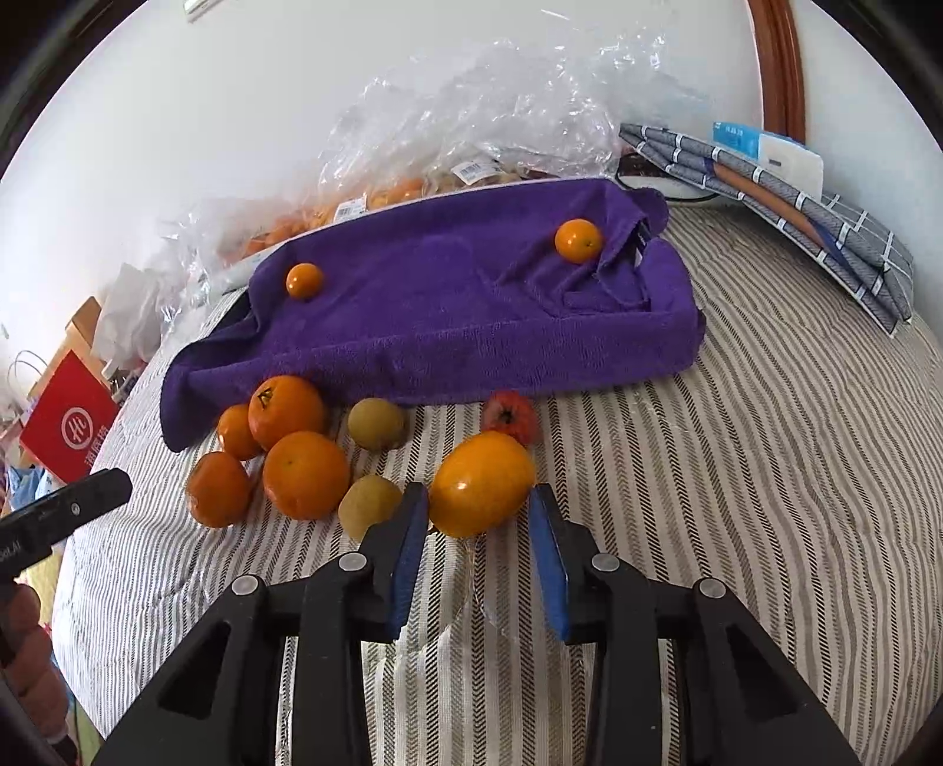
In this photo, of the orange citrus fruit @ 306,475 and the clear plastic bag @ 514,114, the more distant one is the clear plastic bag.
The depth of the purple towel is 22.4 cm.
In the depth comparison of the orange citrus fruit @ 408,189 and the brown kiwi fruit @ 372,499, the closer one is the brown kiwi fruit.
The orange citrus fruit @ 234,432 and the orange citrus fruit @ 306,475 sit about 7.1 cm from each other.
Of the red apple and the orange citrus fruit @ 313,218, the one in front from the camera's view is the red apple.
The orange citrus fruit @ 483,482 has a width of 3.9 cm.
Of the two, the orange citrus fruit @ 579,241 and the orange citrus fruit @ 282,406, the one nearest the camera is the orange citrus fruit @ 282,406.
